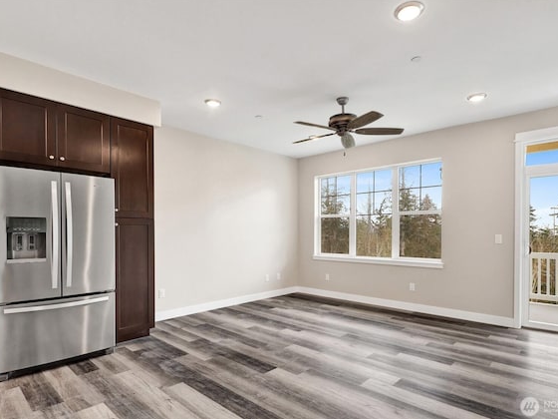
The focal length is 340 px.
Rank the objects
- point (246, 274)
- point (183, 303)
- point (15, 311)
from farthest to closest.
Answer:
point (246, 274), point (183, 303), point (15, 311)

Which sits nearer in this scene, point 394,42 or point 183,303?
point 394,42

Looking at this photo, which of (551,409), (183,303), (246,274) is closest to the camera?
(551,409)

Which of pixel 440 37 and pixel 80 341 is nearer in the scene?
pixel 440 37

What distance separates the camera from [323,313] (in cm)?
508

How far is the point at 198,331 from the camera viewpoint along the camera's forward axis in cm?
424

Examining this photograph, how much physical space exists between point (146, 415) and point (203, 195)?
338cm

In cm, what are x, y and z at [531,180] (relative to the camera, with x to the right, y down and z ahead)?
(329, -38, 425)

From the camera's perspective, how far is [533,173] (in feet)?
13.8

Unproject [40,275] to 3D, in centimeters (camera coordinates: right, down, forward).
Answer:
(-215, 60, 314)

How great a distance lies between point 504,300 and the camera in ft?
14.1

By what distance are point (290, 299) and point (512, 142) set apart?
13.9 feet

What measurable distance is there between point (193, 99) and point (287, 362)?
3011 mm

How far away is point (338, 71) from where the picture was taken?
318cm

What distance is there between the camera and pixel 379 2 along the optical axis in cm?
222

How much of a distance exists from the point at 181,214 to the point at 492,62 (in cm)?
419

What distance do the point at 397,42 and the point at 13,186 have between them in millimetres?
3471

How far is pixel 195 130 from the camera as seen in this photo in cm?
511

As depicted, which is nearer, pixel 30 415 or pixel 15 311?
pixel 30 415

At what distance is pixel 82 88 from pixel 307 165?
4286 mm

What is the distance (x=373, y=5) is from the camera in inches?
88.4

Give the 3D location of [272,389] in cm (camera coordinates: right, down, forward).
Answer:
(-5, 145, 273)

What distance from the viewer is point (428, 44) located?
2677mm
